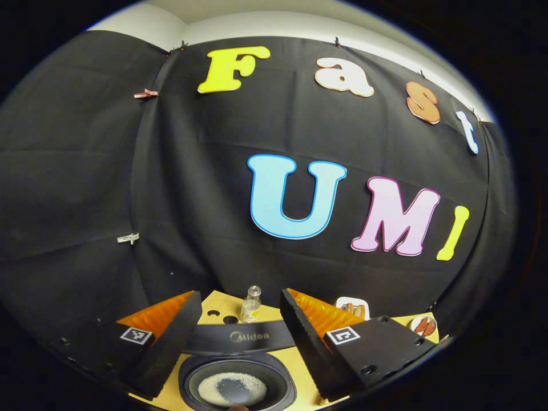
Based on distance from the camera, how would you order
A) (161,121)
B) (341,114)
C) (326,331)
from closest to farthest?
1. (326,331)
2. (341,114)
3. (161,121)

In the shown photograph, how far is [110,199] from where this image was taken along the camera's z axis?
49.4 centimetres

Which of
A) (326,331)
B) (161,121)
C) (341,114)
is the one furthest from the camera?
(161,121)

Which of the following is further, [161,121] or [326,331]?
[161,121]

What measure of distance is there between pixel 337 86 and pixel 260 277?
879mm

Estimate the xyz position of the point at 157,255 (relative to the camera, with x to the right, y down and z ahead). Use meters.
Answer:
(-0.511, 0.259, 0.668)

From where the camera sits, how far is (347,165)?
0.560m

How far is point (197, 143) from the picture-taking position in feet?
2.037

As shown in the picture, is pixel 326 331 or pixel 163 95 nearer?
pixel 326 331

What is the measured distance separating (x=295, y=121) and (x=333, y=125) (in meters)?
0.131

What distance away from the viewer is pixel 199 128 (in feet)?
2.029

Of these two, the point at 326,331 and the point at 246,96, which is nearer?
the point at 326,331

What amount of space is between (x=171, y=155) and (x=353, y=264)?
33.21 inches

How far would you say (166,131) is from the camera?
1.961ft

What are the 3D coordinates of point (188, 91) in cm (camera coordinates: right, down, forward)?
(-34.4, -58.4, 58.8)

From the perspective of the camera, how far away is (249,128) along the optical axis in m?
0.591

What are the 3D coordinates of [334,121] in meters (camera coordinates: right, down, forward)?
(0.219, -0.316, 0.536)

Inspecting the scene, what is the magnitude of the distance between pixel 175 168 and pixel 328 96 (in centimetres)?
65.9

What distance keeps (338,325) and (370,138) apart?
0.627m

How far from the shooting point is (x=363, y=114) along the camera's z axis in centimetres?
50.7

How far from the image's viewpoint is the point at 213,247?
64.9 cm

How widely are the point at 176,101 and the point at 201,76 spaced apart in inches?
7.60

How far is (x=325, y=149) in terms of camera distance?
1.849 ft
